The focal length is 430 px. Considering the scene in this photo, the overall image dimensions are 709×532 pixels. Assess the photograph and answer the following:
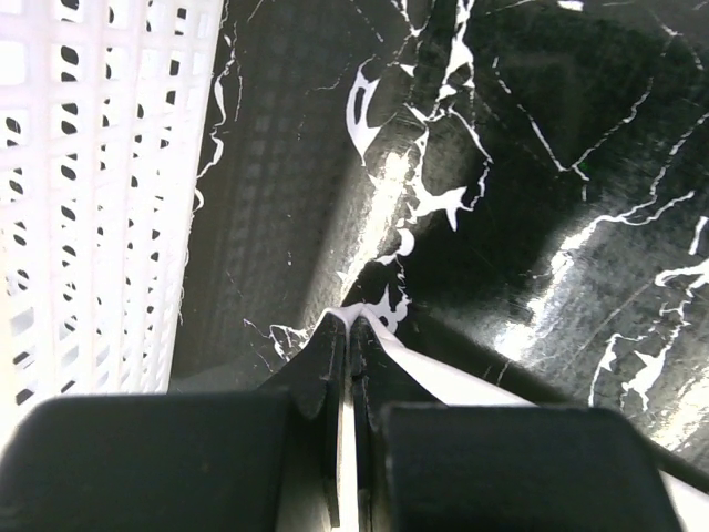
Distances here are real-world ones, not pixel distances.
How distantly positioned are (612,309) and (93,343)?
0.165 meters

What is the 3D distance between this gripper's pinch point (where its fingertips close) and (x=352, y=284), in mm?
21

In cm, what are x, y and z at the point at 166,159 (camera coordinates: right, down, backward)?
(-6.2, -3.6, -13.9)

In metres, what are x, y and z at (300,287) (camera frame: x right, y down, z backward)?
(-0.022, 0.007, -0.174)

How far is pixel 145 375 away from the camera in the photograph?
176 millimetres

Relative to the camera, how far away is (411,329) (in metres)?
0.164

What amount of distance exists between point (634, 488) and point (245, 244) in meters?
0.161

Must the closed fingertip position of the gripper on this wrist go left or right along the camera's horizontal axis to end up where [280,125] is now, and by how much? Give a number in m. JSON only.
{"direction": "left", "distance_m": 0.025}

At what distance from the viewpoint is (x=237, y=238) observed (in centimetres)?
17.5

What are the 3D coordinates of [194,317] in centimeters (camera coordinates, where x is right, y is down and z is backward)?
(-7.4, 2.2, -19.8)

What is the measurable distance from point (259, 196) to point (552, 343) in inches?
4.66

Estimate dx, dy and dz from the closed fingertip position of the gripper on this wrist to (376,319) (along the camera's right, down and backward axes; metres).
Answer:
(0.010, 0.000, -0.019)

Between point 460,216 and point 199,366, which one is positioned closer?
point 460,216

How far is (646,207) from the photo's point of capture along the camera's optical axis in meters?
0.125

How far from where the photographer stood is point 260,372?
0.648 feet

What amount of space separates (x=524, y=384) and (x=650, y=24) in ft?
0.380

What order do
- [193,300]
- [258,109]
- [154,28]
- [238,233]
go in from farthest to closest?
1. [193,300]
2. [238,233]
3. [258,109]
4. [154,28]

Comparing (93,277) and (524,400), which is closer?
(93,277)

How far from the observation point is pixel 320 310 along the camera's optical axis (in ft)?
0.573

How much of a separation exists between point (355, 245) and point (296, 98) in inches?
2.17

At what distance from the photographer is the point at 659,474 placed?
1.23 inches

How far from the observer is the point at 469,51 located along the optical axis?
0.413 ft

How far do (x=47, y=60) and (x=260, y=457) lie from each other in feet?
0.288

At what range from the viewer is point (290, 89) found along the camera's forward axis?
0.147 meters

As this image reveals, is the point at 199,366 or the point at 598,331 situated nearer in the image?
the point at 598,331

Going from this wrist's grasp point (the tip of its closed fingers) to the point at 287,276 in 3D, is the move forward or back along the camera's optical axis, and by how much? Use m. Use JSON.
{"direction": "forward", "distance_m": 0.025}

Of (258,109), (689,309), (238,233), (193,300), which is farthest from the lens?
(193,300)
